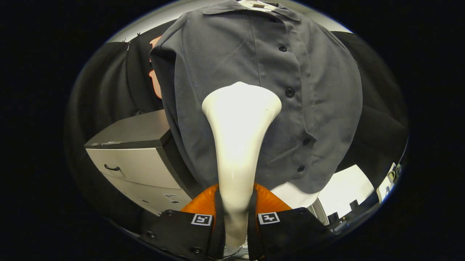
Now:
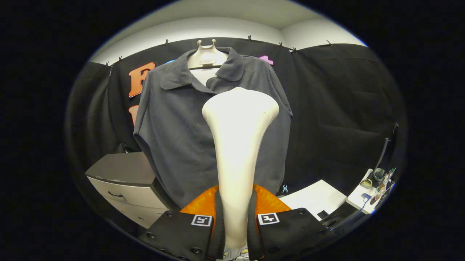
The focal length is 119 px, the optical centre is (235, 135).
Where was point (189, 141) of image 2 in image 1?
[242, 61]
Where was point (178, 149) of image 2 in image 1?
[221, 72]
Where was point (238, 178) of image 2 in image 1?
moved
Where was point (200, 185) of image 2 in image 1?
hidden
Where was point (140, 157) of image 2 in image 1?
[156, 117]
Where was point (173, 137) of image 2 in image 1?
[215, 54]
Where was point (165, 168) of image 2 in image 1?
[190, 107]
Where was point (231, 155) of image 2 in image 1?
moved
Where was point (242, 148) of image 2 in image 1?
moved
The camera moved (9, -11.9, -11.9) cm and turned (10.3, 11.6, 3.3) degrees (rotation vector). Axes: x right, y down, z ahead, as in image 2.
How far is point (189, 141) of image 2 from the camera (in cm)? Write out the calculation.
Same point in image 1: (242, 61)
Lens distortion: too large to triangulate
Depth by eye ≈ 28.6 cm
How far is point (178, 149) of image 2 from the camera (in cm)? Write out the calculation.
Same point in image 1: (221, 72)
Lens distortion: too large to triangulate
Depth by eye ≈ 28.1 cm
